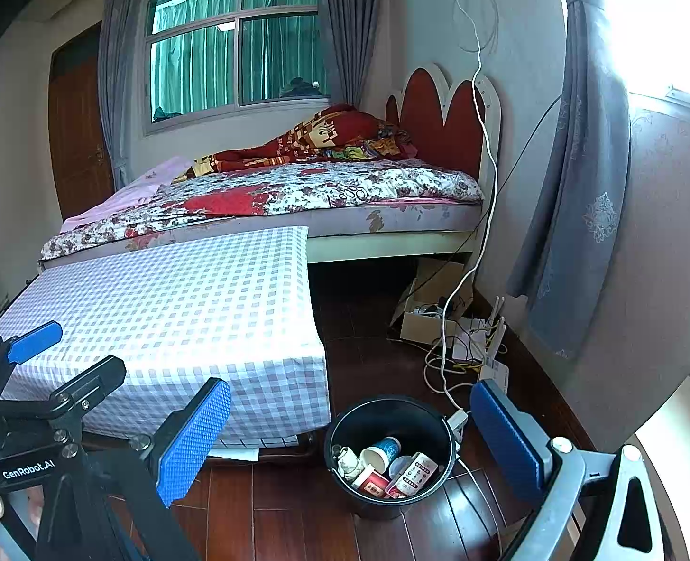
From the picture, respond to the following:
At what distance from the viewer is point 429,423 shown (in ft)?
1.732

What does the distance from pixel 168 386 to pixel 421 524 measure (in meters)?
0.622

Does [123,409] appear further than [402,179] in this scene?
No

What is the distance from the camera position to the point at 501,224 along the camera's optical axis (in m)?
0.988

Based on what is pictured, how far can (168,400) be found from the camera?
0.408 metres

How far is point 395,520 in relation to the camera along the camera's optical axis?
502mm

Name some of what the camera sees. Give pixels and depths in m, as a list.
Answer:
- black trash bin (389, 454): 0.551 m
- wooden floor (299, 540): 0.460 m

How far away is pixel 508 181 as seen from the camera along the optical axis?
2.965 ft

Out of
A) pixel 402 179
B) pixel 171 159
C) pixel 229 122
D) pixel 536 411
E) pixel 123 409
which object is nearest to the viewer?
pixel 123 409

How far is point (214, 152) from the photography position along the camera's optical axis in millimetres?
2019

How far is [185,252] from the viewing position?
2.463 ft

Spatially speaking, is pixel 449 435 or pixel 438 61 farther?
pixel 438 61

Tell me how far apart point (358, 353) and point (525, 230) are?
73.4 centimetres

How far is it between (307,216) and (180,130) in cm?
186.3

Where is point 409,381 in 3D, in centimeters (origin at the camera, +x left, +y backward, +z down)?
(-20.7, -88.6, 32.4)

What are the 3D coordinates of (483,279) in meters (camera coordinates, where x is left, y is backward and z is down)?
(-0.590, -1.146, -0.009)

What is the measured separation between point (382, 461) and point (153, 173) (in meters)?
2.179

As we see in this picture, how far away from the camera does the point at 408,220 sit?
99.9 centimetres
